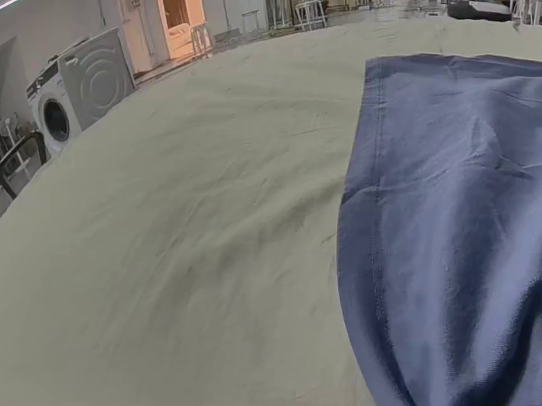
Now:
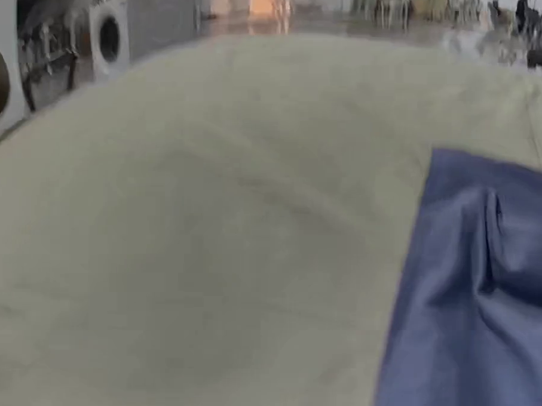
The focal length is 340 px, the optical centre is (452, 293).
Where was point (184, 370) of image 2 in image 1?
[257, 150]
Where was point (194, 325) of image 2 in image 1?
[258, 140]
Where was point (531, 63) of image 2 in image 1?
[454, 18]
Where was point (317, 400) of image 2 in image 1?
[330, 135]
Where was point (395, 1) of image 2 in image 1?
[308, 2]
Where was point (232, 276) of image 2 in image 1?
[272, 124]
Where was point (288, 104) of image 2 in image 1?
[265, 74]
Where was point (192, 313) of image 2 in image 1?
[255, 138]
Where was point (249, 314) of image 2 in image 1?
[288, 128]
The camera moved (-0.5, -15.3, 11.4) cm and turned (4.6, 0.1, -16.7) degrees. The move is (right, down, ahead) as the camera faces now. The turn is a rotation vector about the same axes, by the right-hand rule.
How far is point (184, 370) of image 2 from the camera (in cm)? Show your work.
In image 1: (257, 150)
Lens distortion: too large to triangulate
Estimated depth ≈ 10.3 cm
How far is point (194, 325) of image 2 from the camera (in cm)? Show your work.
In image 1: (258, 140)
Lens distortion: too large to triangulate
Estimated depth ≈ 11.6 cm
